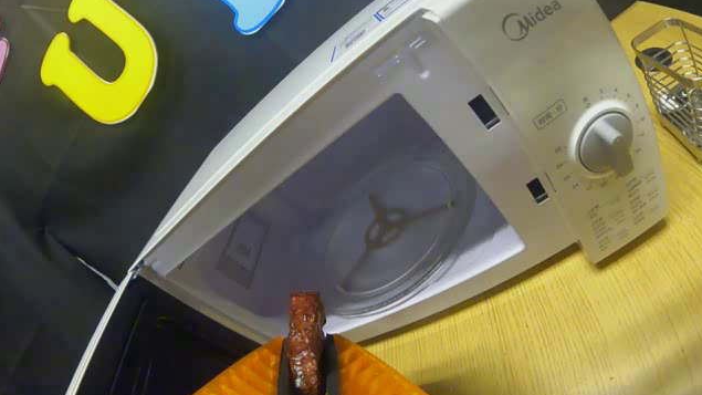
Relative to the camera, the white microwave at column 542, row 71 sits at a depth of thirteen centimetres.
When pixel column 49, row 13 and pixel column 448, row 253 are compared by distance to the camera, the closer is pixel column 448, row 253.
Relative to the camera, pixel column 237, row 206 sits at a depth of twenty-two centimetres.
Seen from the camera, pixel column 568, row 13 lies at a depth of eleven centimetres.
Of pixel column 322, row 273 and pixel column 232, row 380, the shallower in depth is pixel column 232, row 380.
Seen from the camera, pixel column 135, row 118 lies at a depth of sixty-two centimetres.
